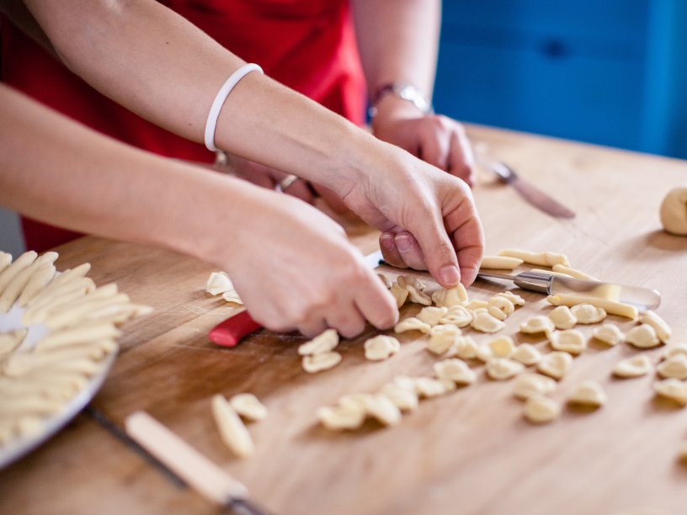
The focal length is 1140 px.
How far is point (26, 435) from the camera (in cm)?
71.3
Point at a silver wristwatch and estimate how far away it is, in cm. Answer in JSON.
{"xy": [402, 94], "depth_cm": 117.3}
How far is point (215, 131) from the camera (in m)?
0.95
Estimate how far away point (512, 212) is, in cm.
108.1
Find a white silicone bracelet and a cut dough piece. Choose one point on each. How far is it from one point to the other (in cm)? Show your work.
White silicone bracelet: pixel (221, 103), depth ≈ 93.3 cm
Cut dough piece: pixel (595, 302), depth ≈ 89.1 cm
Gap across the image ≈ 34.3 cm
Depth gap = 93.3 - 89.1 = 4.2 cm
Total distance = sqrt(gap across the image^2 + depth gap^2) = sqrt(34.3^2 + 4.2^2) = 34.6 cm
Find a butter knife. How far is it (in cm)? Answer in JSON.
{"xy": [528, 189], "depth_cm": 110.9}
